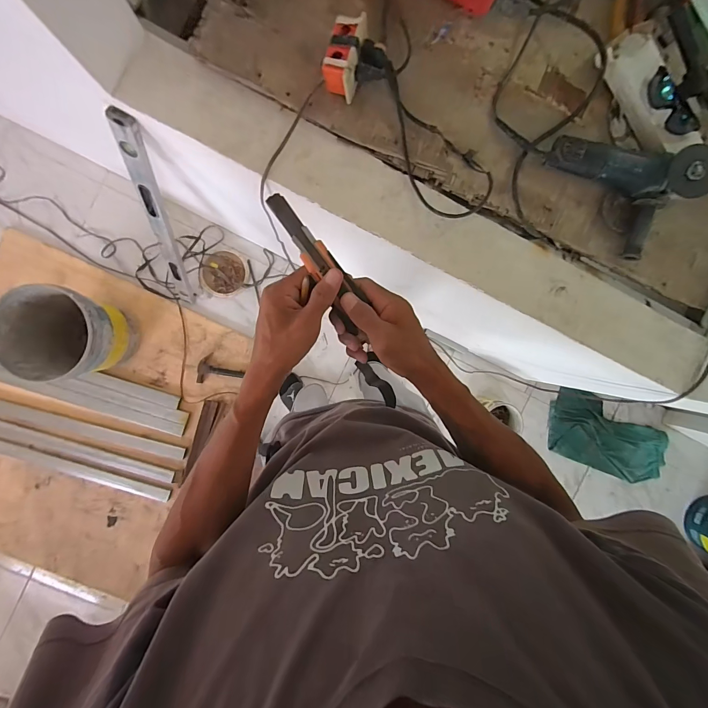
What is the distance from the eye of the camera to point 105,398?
1325mm

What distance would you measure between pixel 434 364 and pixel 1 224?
1.776 m

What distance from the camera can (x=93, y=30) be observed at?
562 mm

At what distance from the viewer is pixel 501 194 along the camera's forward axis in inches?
27.10

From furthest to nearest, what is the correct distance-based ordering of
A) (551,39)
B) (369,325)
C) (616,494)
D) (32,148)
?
(616,494), (32,148), (551,39), (369,325)

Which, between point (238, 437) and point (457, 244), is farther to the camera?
point (457, 244)

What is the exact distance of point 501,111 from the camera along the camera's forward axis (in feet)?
2.211

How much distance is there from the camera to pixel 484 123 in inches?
26.75

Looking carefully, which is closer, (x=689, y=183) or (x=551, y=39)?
(x=689, y=183)

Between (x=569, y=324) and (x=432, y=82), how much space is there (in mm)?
565

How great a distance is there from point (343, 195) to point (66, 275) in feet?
4.094

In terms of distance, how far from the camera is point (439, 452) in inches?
15.43

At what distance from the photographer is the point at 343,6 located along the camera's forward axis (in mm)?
641

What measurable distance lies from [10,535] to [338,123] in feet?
6.089

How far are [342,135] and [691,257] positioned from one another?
2.577 ft

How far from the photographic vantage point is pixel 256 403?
1.150 ft

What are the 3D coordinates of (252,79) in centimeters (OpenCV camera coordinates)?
(-19.3, -52.1, 64.0)

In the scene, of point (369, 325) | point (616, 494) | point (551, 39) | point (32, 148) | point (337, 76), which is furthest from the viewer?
point (616, 494)

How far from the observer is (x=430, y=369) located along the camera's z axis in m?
0.364

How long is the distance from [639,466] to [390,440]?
65.68 inches

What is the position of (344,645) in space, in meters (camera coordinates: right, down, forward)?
(-0.006, 0.174, 0.201)

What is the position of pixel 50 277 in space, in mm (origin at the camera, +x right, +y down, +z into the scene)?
(-1165, -295, 1296)

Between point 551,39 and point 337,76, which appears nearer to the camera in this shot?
point 337,76
